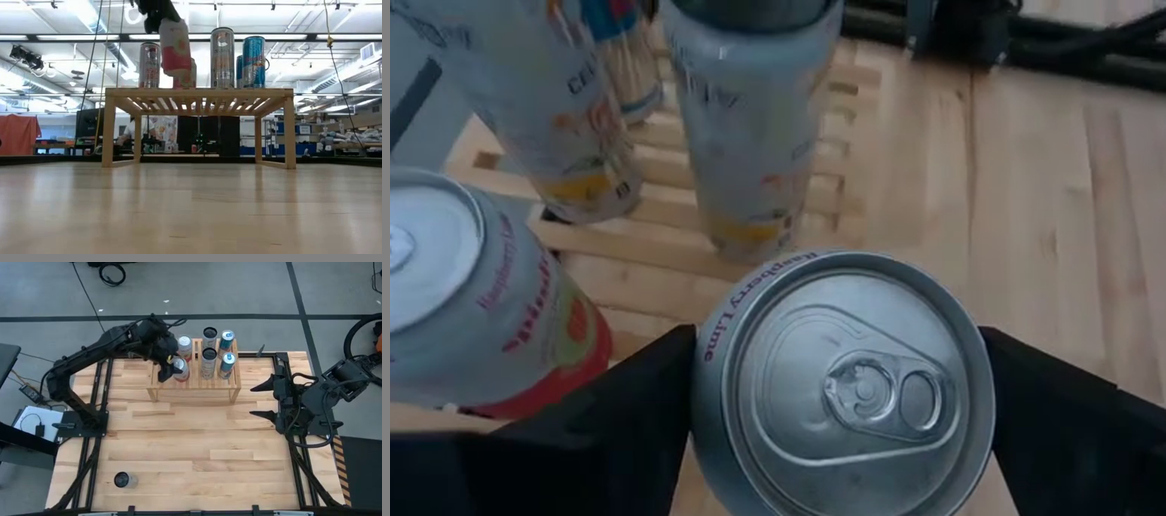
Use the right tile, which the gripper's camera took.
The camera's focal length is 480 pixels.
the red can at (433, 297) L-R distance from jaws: 11.2 cm left
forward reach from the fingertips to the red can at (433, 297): 2.5 cm
